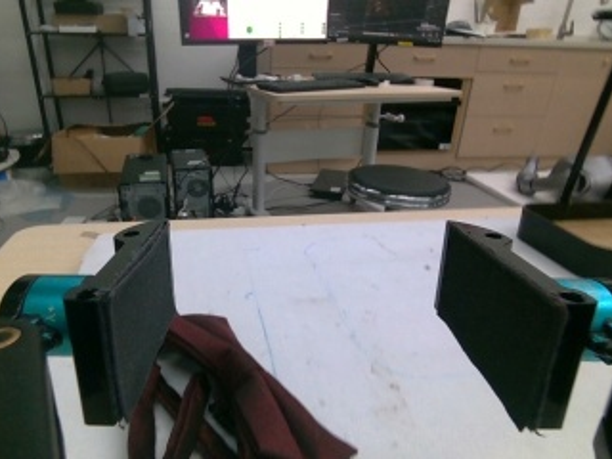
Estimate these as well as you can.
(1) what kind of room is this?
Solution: Looks like a lab or workshop
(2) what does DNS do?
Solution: Translates domain names into IP addresses
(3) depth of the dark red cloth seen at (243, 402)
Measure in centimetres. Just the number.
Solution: 17.5
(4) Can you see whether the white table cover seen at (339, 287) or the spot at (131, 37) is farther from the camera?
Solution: spot at (131, 37)
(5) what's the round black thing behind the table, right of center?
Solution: It looks like a stool with a round black seat.
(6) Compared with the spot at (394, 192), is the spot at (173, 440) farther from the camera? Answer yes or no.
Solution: no
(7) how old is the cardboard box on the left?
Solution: Can't tell its age from a photo
